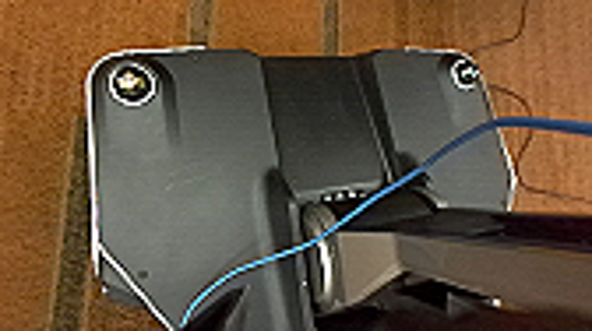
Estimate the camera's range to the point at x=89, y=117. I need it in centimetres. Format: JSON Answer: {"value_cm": 39.2}
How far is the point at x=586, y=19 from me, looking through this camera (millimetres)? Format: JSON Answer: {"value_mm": 1129}
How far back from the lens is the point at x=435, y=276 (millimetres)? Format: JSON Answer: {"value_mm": 229}
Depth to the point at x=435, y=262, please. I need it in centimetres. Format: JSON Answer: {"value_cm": 22.7}
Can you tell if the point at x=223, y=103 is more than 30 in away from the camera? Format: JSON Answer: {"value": false}
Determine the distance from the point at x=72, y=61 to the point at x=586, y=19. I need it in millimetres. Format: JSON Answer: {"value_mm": 1589}
